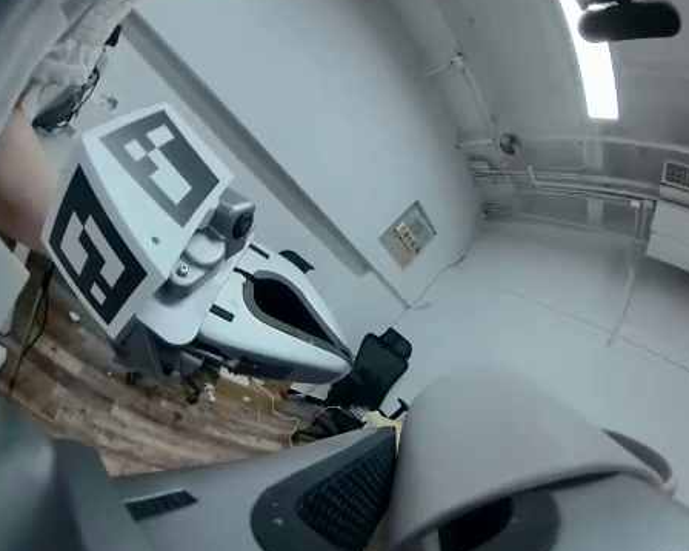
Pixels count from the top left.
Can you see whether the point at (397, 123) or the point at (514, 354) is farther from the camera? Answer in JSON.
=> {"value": "point at (397, 123)"}
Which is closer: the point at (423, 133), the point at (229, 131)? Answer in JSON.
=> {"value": "point at (229, 131)"}
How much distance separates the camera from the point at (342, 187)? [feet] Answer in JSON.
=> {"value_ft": 6.0}
